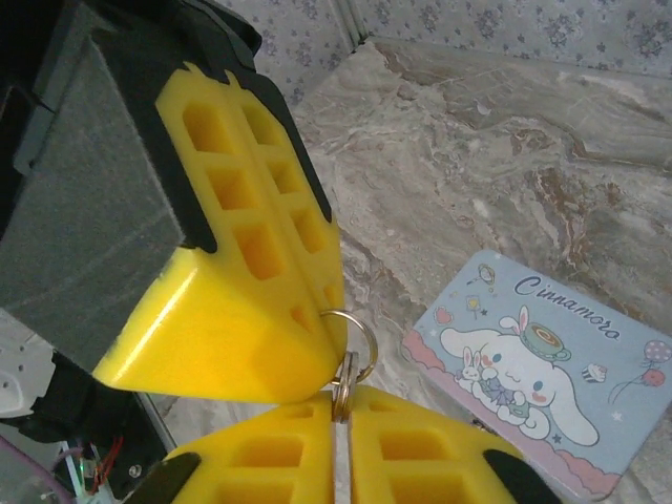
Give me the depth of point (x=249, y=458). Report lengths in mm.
72 mm.
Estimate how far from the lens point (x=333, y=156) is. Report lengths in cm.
65.8 cm.
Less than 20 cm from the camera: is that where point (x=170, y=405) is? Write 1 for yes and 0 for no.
0
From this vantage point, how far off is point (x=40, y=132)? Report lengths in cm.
6.7 cm.
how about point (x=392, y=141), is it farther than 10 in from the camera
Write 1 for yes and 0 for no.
1
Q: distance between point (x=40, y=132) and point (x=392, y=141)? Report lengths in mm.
593 mm.
